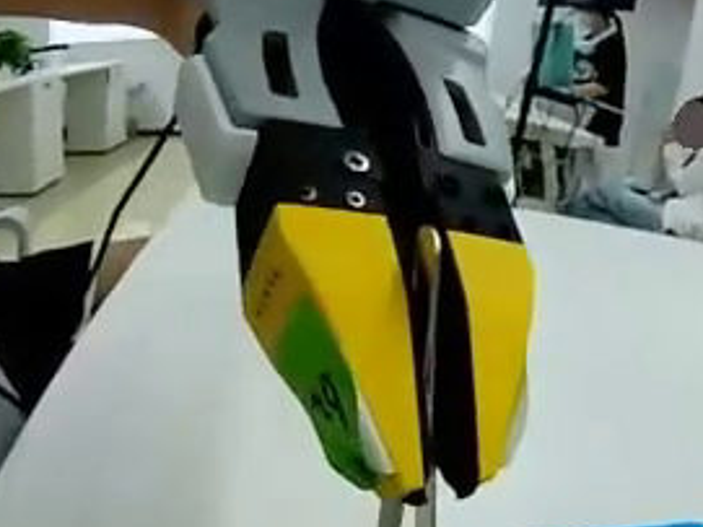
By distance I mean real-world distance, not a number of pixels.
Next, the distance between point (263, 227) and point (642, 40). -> About 15.6 ft.
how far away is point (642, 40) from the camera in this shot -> About 12.5 ft.
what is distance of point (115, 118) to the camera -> About 12.7 ft.
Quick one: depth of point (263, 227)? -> About 0.3 ft.
